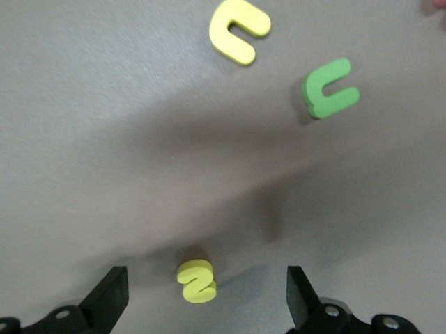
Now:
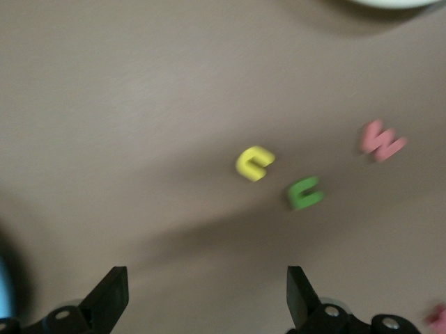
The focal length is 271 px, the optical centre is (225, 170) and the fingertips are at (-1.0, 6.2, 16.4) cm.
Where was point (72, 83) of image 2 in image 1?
out of view
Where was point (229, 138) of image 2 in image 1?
out of view
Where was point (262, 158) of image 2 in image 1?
[251, 19]
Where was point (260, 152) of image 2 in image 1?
[245, 7]
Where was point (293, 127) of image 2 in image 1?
out of view
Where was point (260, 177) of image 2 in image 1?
[253, 56]
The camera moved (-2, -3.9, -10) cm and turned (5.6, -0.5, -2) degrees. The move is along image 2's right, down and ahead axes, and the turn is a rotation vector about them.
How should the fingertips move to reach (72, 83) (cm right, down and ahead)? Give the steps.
Same point in image 1: out of view, so can't triangulate
Depth by eye ≈ 21.2 cm
Right of the camera = (x - centre x) × depth / focal length = (72 - 225) × 21.2 / 271 = -12.0 cm
Down from the camera = (y - centre y) × depth / focal length = (83 - 170) × 21.2 / 271 = -6.8 cm
Offset = (right, down, depth) - fingertips = (-12.0, -6.8, 21.2) - (-1.0, 6.2, 16.4) = (-11.0, -13.0, 4.8) cm
Between the fingers? no
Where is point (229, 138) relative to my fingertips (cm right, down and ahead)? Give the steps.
Same point in image 1: out of view, so can't triangulate
Depth by eye ≈ 22.6 cm
Right of the camera = (x - centre x) × depth / focal length = (229 - 225) × 22.6 / 271 = 0.3 cm
Down from the camera = (y - centre y) × depth / focal length = (138 - 170) × 22.6 / 271 = -2.7 cm
Offset = (right, down, depth) - fingertips = (0.3, -2.7, 22.6) - (-1.0, 6.2, 16.4) = (1.3, -8.9, 6.2) cm
Between the fingers? no
